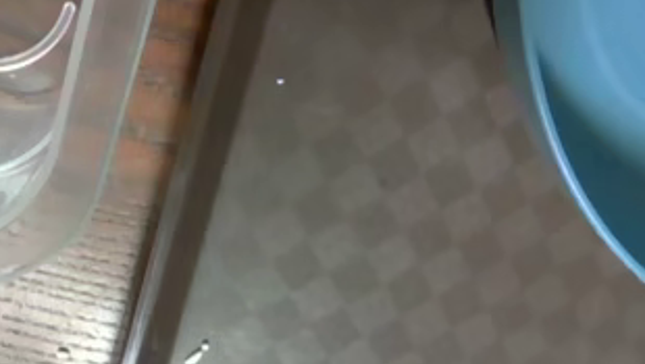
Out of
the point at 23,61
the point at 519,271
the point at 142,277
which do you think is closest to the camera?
the point at 23,61

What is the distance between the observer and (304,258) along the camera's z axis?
0.654 feet

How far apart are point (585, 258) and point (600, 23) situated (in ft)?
0.234

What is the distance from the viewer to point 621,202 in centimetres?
19.0

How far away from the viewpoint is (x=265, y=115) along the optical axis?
0.187 m

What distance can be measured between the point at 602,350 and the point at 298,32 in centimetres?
14.5

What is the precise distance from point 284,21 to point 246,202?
5.1 centimetres

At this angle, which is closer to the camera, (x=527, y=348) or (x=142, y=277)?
(x=142, y=277)

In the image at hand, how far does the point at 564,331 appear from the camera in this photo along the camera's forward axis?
22.7cm

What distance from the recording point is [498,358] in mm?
224

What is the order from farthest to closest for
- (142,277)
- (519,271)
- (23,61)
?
1. (519,271)
2. (142,277)
3. (23,61)

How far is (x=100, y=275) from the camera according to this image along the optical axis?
187mm

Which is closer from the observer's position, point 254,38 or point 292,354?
point 254,38

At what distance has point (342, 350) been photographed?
0.210 metres

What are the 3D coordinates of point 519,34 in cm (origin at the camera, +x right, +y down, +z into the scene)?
(4.1, -3.2, 15.3)

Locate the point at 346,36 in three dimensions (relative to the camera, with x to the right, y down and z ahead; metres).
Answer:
(0.006, -0.039, 0.187)

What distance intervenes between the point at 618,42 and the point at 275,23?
3.88 inches

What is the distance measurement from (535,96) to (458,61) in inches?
2.00

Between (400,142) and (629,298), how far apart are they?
96 millimetres

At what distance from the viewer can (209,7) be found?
17.6 centimetres

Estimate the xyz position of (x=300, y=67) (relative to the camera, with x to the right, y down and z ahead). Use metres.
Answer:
(-0.007, -0.031, 0.186)

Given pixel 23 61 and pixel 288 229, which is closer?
pixel 23 61

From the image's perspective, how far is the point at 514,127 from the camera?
0.675ft
